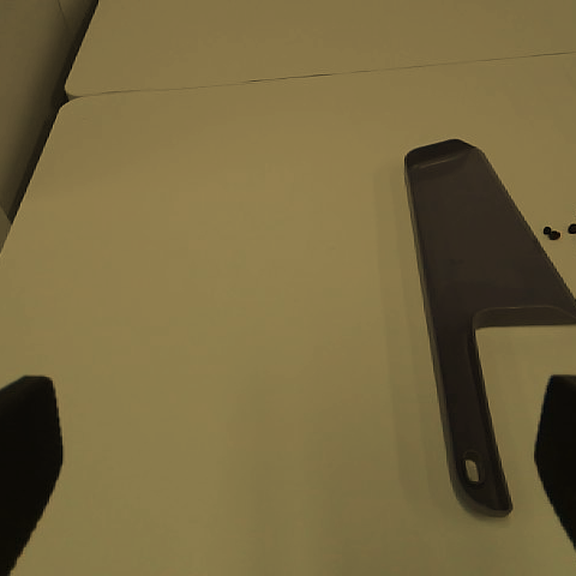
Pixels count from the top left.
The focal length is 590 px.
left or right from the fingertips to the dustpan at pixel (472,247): right
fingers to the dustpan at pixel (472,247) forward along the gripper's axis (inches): 14.5
